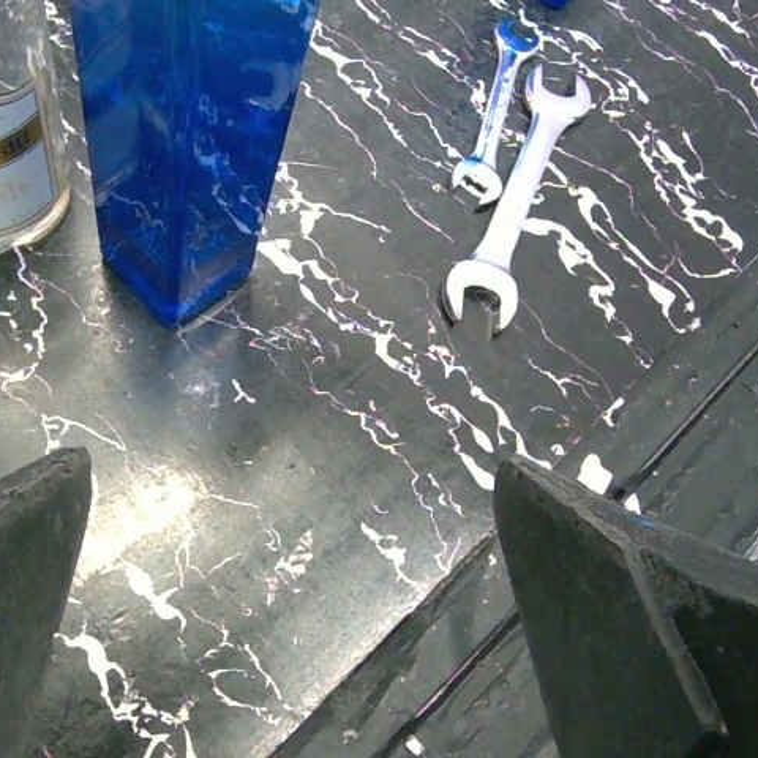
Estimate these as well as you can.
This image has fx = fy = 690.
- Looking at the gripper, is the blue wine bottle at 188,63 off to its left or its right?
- Left.
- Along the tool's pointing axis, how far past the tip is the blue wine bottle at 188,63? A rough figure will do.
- 12 cm along the approach axis.
